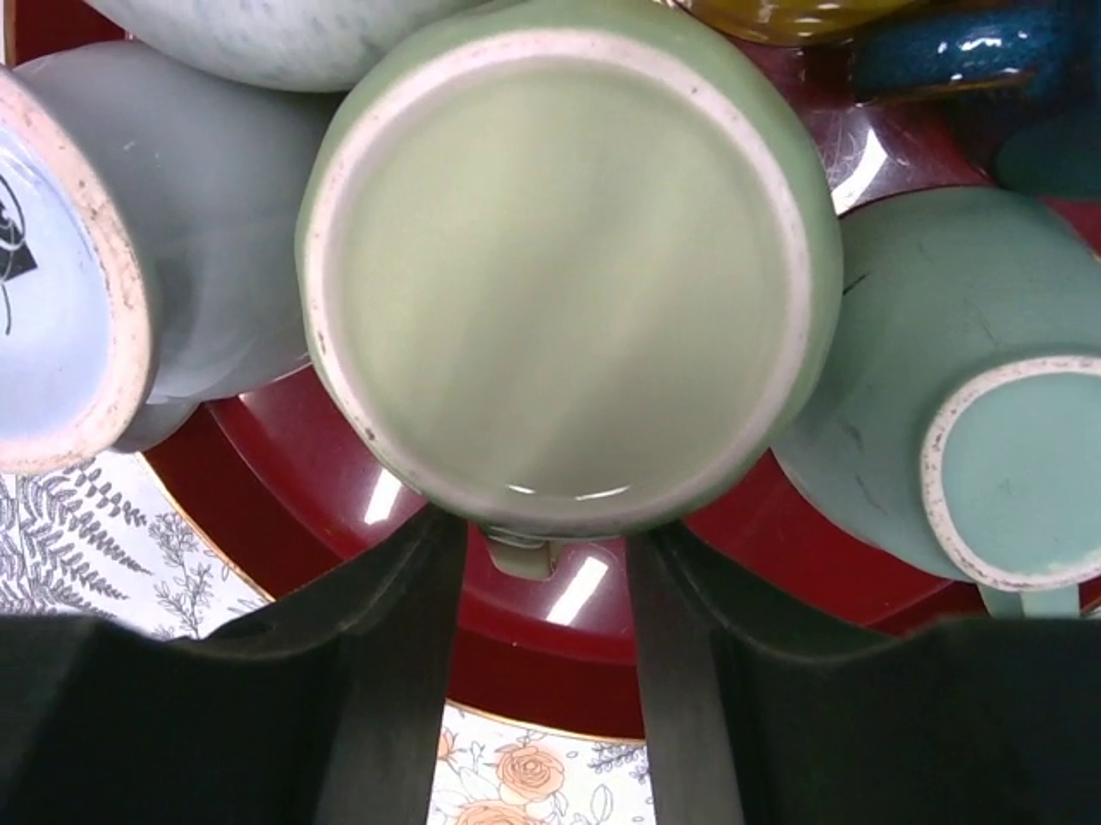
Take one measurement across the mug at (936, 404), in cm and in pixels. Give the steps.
Physical size ≈ 8.4 cm
Opposite edges: (936, 189), (936, 574)
Apparent size = 574 - 189 = 385 px
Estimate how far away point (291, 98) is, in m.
0.13
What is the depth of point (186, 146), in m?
0.10
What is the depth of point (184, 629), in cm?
25.6
